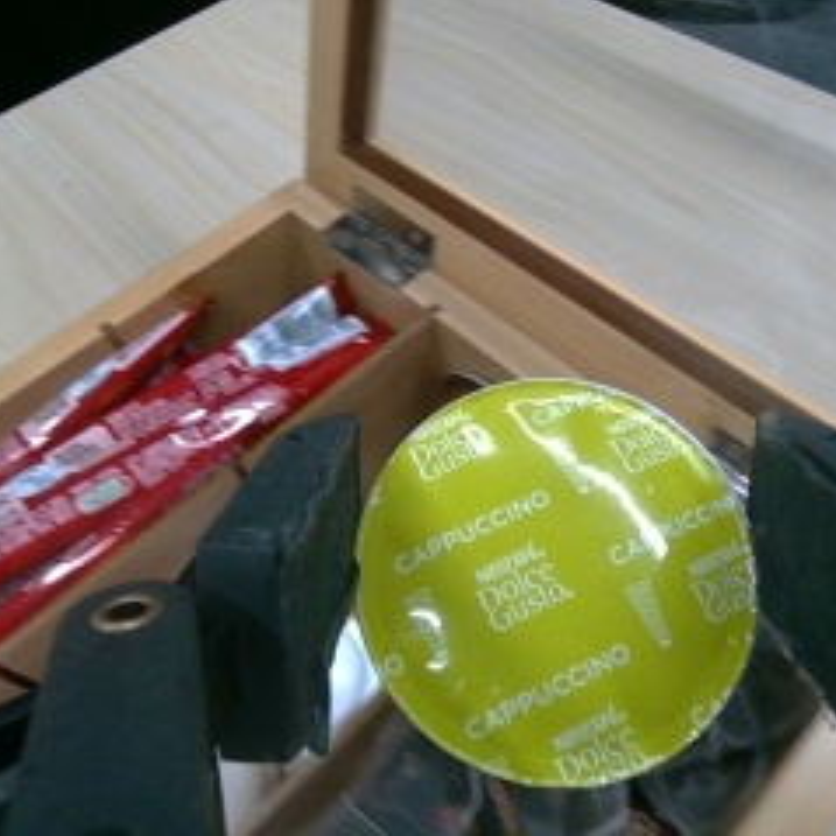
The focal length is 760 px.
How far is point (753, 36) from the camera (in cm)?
151.1
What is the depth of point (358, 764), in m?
0.160
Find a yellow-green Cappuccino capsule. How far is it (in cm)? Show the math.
Pixel: (554, 578)
Edge pixels: (557, 379), (557, 785)
Size in pixels = 785 - 379 = 406 px
True size ~ 4.6 cm
Depth = focal length * true size / size in pixels = 760 * 4.6 / 406 = 8.6 cm
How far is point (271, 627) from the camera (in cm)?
6.9
